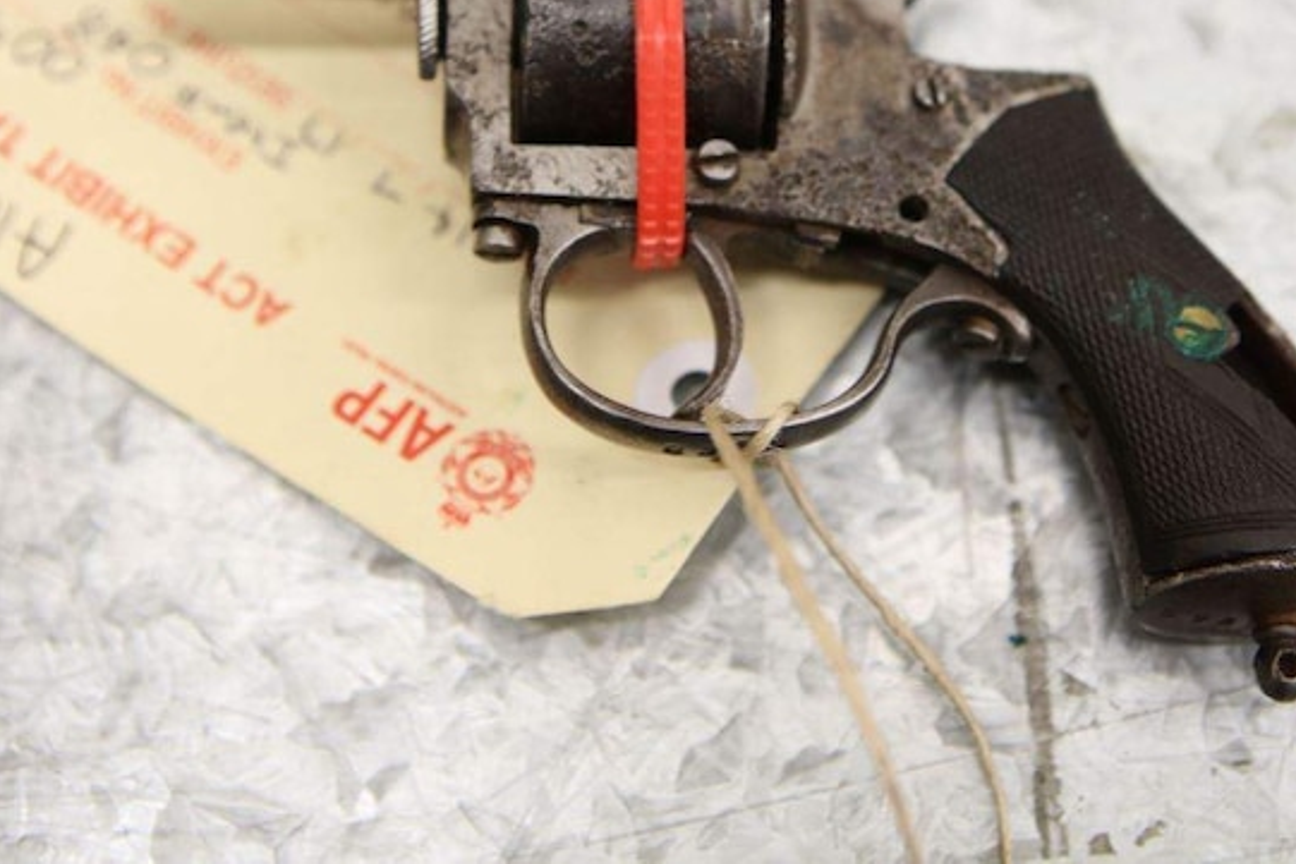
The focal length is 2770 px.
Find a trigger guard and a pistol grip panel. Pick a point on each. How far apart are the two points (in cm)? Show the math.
Trigger guard: at (727, 348), depth ~ 32.2 cm
Pistol grip panel: at (1179, 391), depth ~ 31.5 cm
Gap in the image plane ~ 5.2 cm
Depth gap = 32.2 - 31.5 = 0.7 cm
Total distance = sqrt(gap in the image plane**2 + depth gap**2) = sqrt(5.2**2 + 0.7**2) = 5.2 cm
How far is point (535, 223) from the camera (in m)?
0.319
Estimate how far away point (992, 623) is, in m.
0.338
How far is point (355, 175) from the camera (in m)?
0.354
